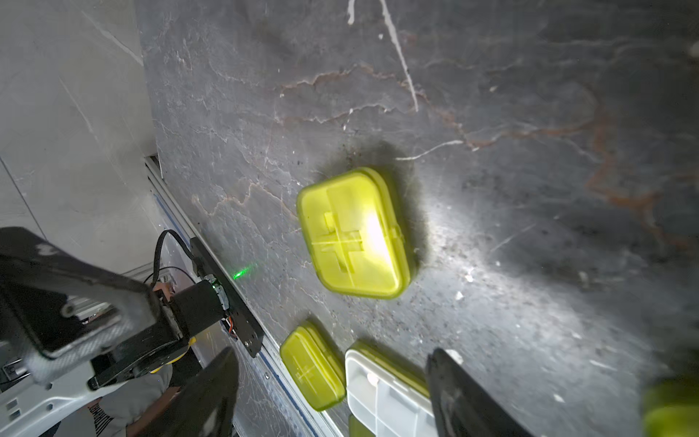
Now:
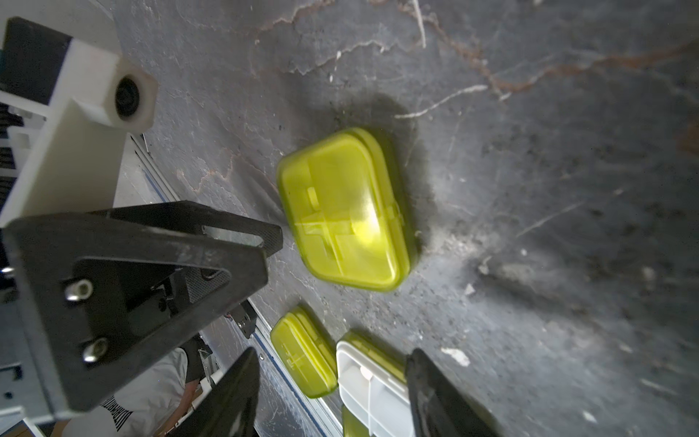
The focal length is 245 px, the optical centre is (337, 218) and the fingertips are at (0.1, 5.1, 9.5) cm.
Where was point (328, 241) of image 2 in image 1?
[341, 257]
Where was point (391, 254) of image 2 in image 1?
[395, 266]
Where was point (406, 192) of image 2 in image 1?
[406, 217]
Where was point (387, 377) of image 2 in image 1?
[393, 380]
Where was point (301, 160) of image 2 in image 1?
[320, 190]
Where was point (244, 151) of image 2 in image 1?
[263, 181]
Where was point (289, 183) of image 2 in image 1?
[308, 208]
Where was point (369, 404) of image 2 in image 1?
[376, 409]
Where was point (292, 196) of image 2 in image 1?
[311, 219]
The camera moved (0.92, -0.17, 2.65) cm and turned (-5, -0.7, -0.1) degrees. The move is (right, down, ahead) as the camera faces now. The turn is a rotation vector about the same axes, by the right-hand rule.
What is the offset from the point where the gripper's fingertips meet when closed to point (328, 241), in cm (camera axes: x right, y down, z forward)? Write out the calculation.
In image 1: (341, 257)
Lens distortion: small
Without the rotation = (341, 257) rotated by (5, 0.7, 0.1) degrees = (344, 235)
Disparity in x = 344 - 328 = 16 px
Pixels from centre = 344 - 337 = 7 px
Depth = (focal length × move right - pixels from centre × move ahead) / disparity = (245 × 0.92 - 7 × 2.65) / 16 = (225.4 - 18.55) / 16 = 206.85 / 16 = 12.9 cm
Right of the camera = (x - centre x) × depth / focal length = (328 - 337) × 12.9 / 245 = -0.5 cm
Down from the camera = (y - centre y) × depth / focal length = (241 - 218) × 12.9 / 245 = 1.2 cm
Offset = (right, down, depth) - fingertips = (-0.5, 1.2, 12.9) - (0.1, 5.1, 9.5) = (-0.6, -3.9, 3.4) cm
Between the fingers? no
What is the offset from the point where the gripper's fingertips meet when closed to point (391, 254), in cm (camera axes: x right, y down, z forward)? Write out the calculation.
In image 1: (395, 266)
Lens distortion: small
Without the rotation = (395, 266) rotated by (5, 0.7, 0.1) degrees = (397, 244)
Disparity in y = 244 - 254 = -10 px
Pixels from centre = 244 - 218 = 26 px
Depth = (focal length × move down - pixels from centre × move ahead) / disparity = (245 × (-0.17) - 26 × 2.65) / (-10) = (-41.65 - 68.9) / (-10) = -110.55 / (-10) = 11.1 cm
Right of the camera = (x - centre x) × depth / focal length = (391 - 337) × 11.1 / 245 = 2.4 cm
Down from the camera = (y - centre y) × depth / focal length = (254 - 218) × 11.1 / 245 = 1.6 cm
Offset = (right, down, depth) - fingertips = (2.4, 1.6, 11.1) - (0.1, 5.1, 9.5) = (2.3, -3.5, 1.6) cm
Between the fingers? no
